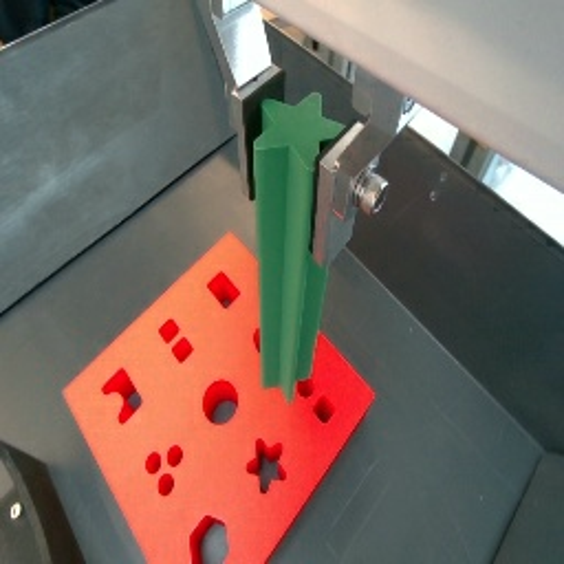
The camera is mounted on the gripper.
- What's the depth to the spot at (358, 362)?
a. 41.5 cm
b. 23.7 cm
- a
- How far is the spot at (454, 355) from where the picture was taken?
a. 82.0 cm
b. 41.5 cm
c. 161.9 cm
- b
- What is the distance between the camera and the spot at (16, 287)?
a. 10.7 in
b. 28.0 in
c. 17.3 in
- c
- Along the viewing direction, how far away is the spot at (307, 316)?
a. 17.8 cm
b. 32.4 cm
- a
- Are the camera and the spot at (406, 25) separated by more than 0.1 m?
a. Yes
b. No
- b
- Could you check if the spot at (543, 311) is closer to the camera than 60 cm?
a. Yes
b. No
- a
